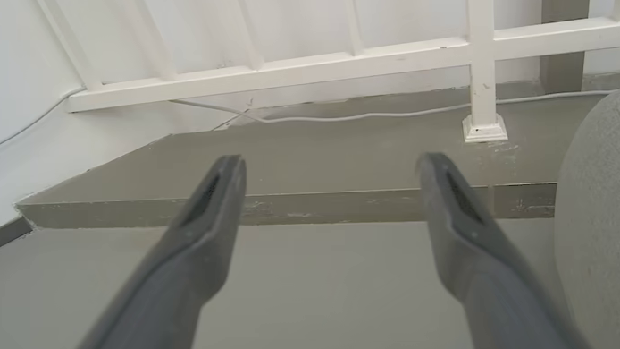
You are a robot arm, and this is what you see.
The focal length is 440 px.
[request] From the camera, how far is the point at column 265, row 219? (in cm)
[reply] 82.6 cm
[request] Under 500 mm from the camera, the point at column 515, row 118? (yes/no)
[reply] no
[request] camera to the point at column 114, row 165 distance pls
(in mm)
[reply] 1024 mm
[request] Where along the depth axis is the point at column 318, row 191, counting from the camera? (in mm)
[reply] 762 mm
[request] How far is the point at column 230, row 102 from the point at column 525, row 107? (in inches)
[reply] 25.4 in
